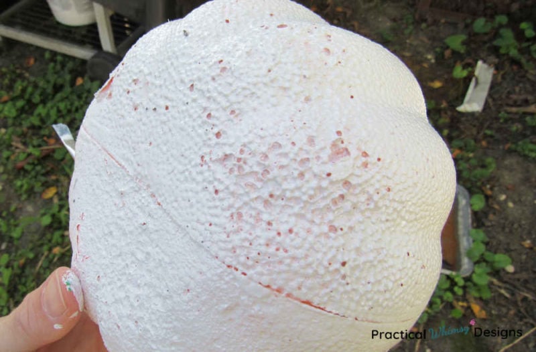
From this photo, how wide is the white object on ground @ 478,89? Roughly 32 mm
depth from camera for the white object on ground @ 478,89 Roughly 976 mm
